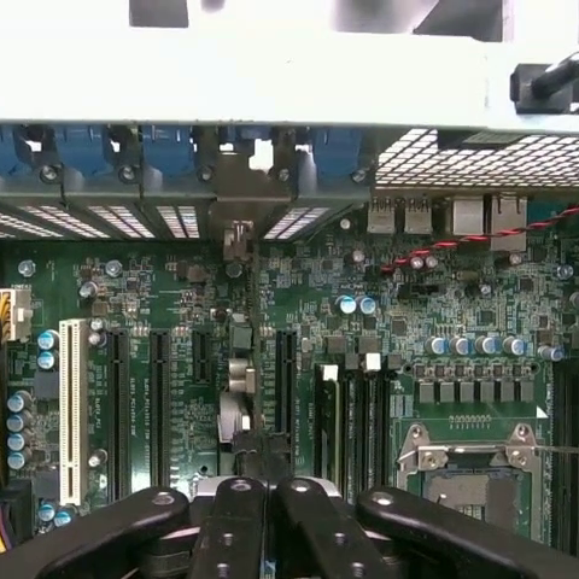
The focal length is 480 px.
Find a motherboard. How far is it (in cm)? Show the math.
Location: (407, 376)
Edges: (8, 367), (554, 378)
Size in pixels = sqrt((554 - 8)**2 + (378 - 367)**2) = 546 px
Real size ~ 27.5 cm
Distance = focal length * real size / size in pixels = 480 * 27.5 / 546 = 24.2 cm
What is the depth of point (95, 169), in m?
0.117
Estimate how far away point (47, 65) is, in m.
0.082
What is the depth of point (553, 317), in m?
0.243
